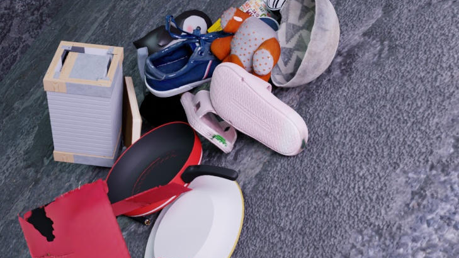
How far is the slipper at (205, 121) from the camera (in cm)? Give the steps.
Edge pixels: (187, 91), (229, 153)
Physical size parallel to the image plane ≈ 13.9 cm
Size in pixels = √((229 − 187)² + (153 − 91)²) = 75 px
Focal length ≈ 580 px
Distance from the camera = focal length × physical size ÷ size in pixels = 580 × 13.9 ÷ 75 = 107.5 cm
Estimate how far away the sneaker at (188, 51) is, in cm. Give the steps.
Edge pixels: (146, 87), (231, 33)
Physical size parallel to the image plane ≈ 19.8 cm
Size in pixels = √((231 − 146)² + (87 − 33)²) = 101 px
Distance from the camera = focal length × physical size ÷ size in pixels = 580 × 19.8 ÷ 101 = 113.7 cm
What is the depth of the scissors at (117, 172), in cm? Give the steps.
Edge pixels: (127, 147), (111, 204)
Physical size parallel to the image plane ≈ 12.3 cm
Size in pixels = √((127 − 111)² + (204 − 147)²) = 59 px
Distance from the camera = focal length × physical size ÷ size in pixels = 580 × 12.3 ÷ 59 = 120.9 cm
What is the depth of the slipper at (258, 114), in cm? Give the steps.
Edge pixels: (210, 81), (308, 138)
Physical size parallel to the image plane ≈ 18.6 cm
Size in pixels = √((308 − 210)² + (138 − 81)²) = 113 px
Distance from the camera = focal length × physical size ÷ size in pixels = 580 × 18.6 ÷ 113 = 95.5 cm
